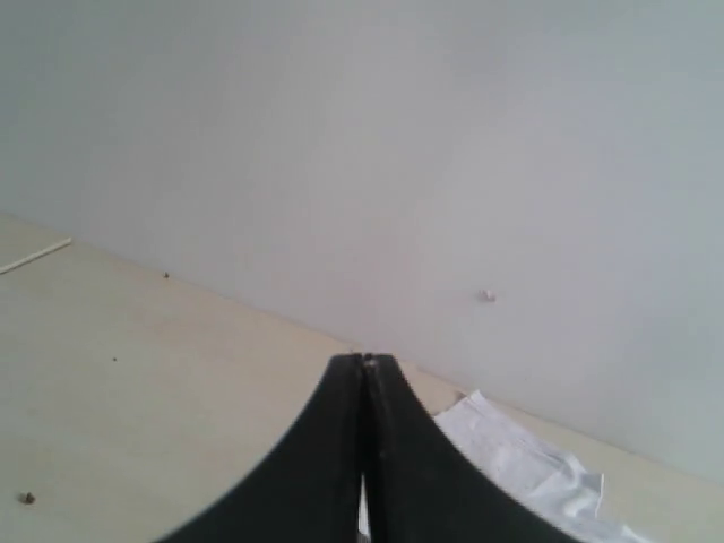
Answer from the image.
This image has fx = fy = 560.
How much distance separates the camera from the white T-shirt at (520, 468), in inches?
23.2 in, roughly.

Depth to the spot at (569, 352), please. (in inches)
27.0 in or so.

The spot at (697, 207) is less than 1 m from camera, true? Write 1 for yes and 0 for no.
1

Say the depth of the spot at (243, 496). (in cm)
6.8 cm or so.

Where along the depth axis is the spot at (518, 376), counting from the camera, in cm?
Its depth is about 70.6 cm.

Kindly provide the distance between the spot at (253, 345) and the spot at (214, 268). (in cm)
About 12.5 cm, straight-line.

